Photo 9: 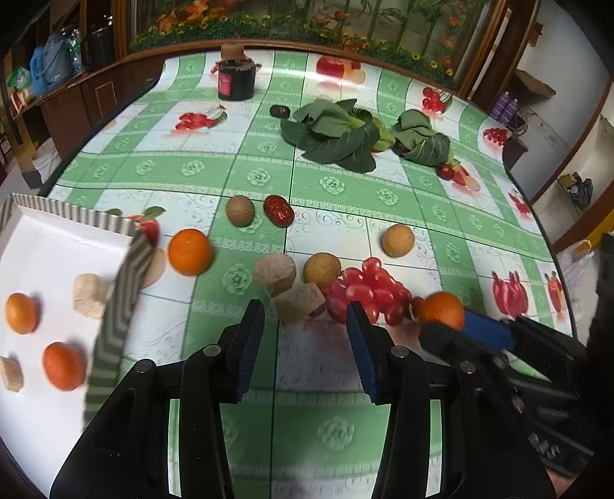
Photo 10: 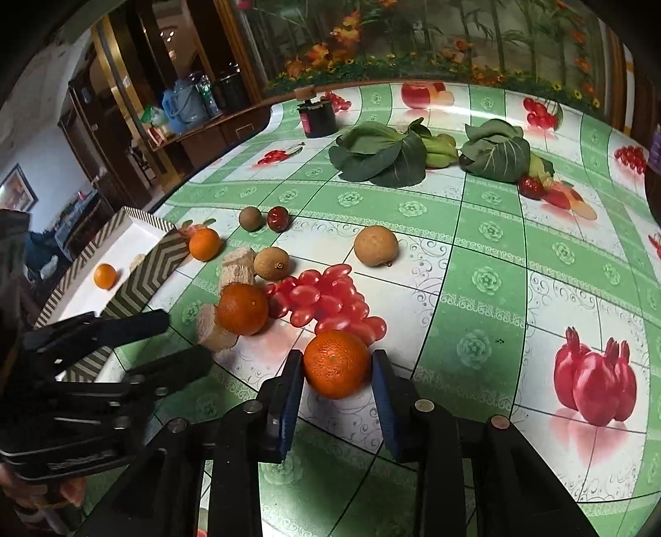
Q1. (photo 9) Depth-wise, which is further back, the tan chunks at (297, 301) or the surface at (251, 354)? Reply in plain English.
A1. The tan chunks at (297, 301), by depth.

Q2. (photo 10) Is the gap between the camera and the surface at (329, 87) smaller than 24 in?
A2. no

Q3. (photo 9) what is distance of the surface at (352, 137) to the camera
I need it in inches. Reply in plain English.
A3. 9 in from the camera.

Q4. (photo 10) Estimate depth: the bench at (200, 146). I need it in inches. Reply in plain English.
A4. I'd say 48 in.

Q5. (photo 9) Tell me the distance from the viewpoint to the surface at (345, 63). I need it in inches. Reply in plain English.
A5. Depth: 13 in.

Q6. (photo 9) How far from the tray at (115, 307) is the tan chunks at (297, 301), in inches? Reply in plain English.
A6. Close to 4 in.

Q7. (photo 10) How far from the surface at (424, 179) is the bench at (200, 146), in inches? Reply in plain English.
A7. Around 62 in, point to point.

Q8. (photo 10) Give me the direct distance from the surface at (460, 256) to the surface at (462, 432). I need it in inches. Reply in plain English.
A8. The distance is about 5 in.

